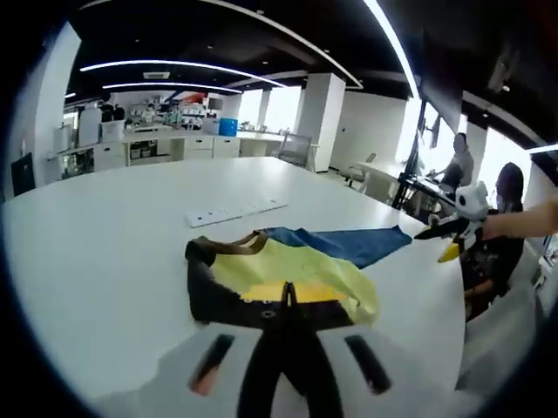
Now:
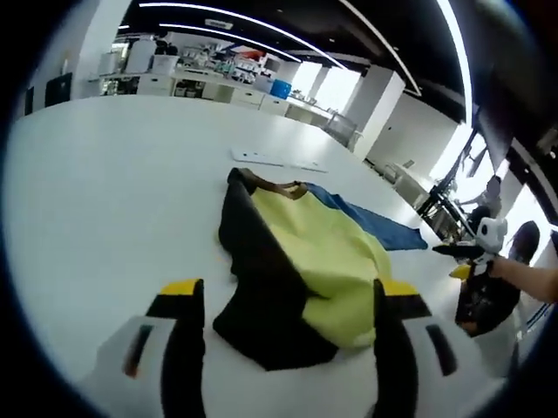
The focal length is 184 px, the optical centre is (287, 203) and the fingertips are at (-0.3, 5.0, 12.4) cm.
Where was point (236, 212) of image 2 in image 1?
[199, 288]
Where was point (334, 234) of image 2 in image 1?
[305, 272]
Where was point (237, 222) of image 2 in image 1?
[203, 298]
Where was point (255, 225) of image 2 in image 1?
[219, 297]
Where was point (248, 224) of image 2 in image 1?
[213, 297]
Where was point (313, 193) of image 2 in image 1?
[274, 239]
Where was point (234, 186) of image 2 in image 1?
[193, 262]
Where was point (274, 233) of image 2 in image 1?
[239, 297]
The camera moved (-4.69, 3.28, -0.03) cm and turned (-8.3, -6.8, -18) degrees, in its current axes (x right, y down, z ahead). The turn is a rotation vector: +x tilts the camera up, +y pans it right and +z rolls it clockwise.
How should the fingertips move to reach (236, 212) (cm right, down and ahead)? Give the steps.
In image 1: (199, 288)
Lens distortion: too large to triangulate
Estimated depth ≈ 22.8 cm
Right of the camera = (x − centre x) × depth / focal length = (236 − 287) × 22.8 / 184 = -6.3 cm
Down from the camera = (y − centre y) × depth / focal length = (212 − 203) × 22.8 / 184 = 1.1 cm
Offset = (right, down, depth) − fingertips = (-6.3, 1.1, 22.8) − (-0.3, 5.0, 12.4) = (-6.0, -3.9, 10.4) cm
Between the fingers? no
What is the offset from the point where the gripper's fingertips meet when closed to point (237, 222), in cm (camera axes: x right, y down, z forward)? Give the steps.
In image 1: (203, 298)
Lens distortion: too large to triangulate
Estimated depth ≈ 21.6 cm
Right of the camera = (x − centre x) × depth / focal length = (237 − 287) × 21.6 / 184 = -5.9 cm
Down from the camera = (y − centre y) × depth / focal length = (222 − 203) × 21.6 / 184 = 2.2 cm
Offset = (right, down, depth) − fingertips = (-5.9, 2.2, 21.6) − (-0.3, 5.0, 12.4) = (-5.6, -2.8, 9.2) cm
Between the fingers? no
